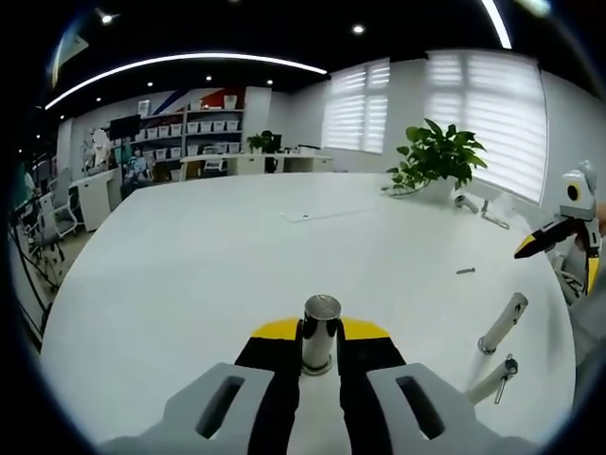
Given 8 inches, is the bare metal pin located at <322, 311> nearer the camera than that?
(A) No
(B) Yes
-> B
Is distance camera to the surface at <328, 274> smaller than 4 inches?
(A) Yes
(B) No
-> B
camera to the surface at <155, 174> distance pls
(A) 191 inches
(B) 96 inches
(C) 270 inches
(D) 135 inches
-> D
Tell me the distance from the viewpoint to the surface at <354, 86>.
(A) 468 inches
(B) 61 inches
(C) 120 inches
(D) 237 inches
-> C
